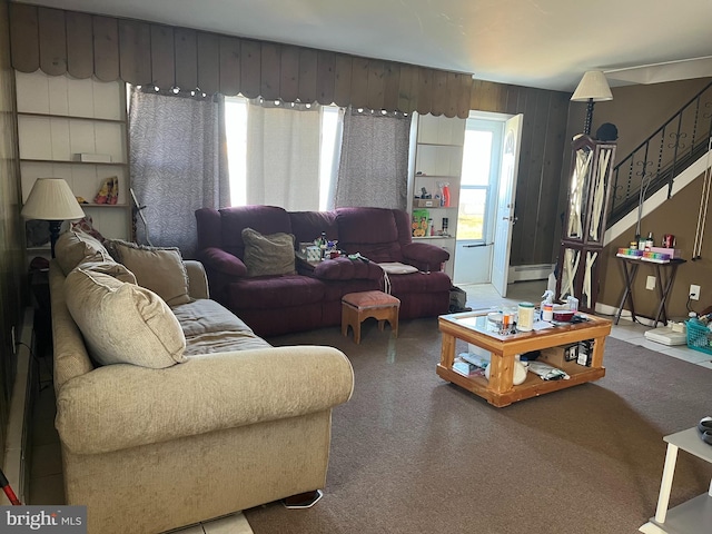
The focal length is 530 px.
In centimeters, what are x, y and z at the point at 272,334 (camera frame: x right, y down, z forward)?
(-65, 52, 412)

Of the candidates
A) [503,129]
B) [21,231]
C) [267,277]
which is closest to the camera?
[21,231]

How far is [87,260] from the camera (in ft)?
7.72

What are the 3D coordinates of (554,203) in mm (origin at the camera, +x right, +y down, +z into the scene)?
(2540, -818, 6824)

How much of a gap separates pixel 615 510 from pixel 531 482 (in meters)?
0.34

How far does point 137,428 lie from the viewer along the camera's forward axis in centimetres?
161

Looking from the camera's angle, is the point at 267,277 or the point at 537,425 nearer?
the point at 537,425

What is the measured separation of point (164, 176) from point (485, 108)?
3638 mm

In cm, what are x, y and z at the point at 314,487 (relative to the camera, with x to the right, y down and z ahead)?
(-16, 86, 209)

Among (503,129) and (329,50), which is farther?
(503,129)

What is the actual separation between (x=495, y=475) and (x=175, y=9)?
358 centimetres

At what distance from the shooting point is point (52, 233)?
137 inches

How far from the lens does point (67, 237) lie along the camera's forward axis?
2.78 meters

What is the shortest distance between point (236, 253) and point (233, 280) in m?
0.49

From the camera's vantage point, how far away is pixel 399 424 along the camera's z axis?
9.26 ft

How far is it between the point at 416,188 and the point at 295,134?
1.52 meters

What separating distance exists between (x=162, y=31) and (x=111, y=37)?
0.38 m

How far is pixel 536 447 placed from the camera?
2641mm

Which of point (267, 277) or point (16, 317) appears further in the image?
point (267, 277)

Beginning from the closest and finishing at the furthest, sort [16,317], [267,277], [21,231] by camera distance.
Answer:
1. [16,317]
2. [21,231]
3. [267,277]

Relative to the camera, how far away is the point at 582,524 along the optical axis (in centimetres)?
207

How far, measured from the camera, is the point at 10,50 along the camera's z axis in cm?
364

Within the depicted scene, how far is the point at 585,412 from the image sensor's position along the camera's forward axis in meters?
3.07
